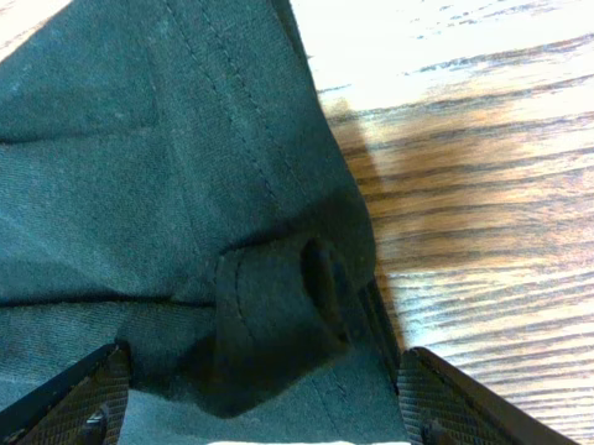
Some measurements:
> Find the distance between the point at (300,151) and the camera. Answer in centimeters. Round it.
Close to 11 cm.
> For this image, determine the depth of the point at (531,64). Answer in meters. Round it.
That's 0.10 m.
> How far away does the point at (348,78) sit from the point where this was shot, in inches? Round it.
About 4 in from the camera.
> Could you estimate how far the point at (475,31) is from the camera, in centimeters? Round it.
Estimated at 10 cm.
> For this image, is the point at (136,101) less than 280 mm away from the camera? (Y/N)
Y.
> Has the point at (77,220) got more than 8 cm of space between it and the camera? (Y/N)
Y.
